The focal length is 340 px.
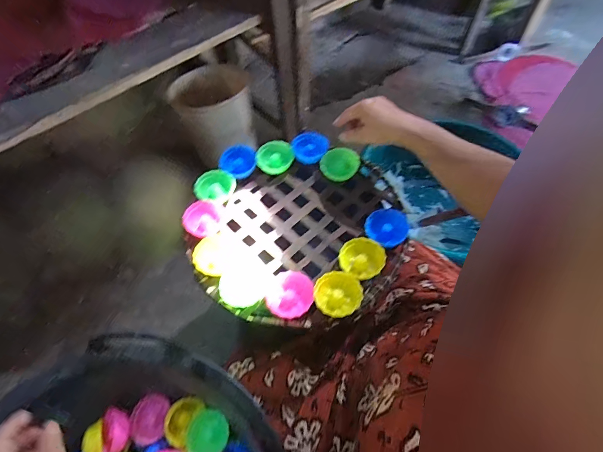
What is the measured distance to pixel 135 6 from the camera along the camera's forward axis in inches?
28.38

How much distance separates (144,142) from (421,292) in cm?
86.8

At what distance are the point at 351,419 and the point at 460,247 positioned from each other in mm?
600

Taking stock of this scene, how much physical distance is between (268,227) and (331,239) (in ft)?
0.328

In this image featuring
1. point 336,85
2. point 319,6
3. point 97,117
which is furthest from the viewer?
point 336,85

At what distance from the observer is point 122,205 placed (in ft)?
3.418

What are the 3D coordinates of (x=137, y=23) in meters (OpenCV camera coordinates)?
(-0.354, -0.435, 0.739)

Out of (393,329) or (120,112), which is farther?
(120,112)

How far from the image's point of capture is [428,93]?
132.2 cm

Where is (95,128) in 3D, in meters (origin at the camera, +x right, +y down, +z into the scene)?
(-0.578, -0.274, 0.959)

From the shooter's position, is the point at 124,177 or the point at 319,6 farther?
the point at 319,6

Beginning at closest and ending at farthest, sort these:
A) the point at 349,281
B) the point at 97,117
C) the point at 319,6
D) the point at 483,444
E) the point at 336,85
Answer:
the point at 483,444 < the point at 349,281 < the point at 97,117 < the point at 319,6 < the point at 336,85

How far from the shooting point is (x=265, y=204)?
1.861 ft

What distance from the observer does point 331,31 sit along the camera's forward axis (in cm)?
150.7

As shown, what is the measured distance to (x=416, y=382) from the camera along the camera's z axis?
0.315 metres

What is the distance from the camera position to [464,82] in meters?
1.291

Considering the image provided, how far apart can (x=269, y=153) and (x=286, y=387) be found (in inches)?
14.98

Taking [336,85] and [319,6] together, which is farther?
[336,85]

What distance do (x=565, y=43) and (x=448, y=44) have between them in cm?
39.3

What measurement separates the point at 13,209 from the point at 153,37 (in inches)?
23.24

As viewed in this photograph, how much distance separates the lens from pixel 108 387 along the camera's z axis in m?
0.481

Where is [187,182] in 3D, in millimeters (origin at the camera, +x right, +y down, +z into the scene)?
(-364, -137, 1090)

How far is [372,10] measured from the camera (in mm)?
1421
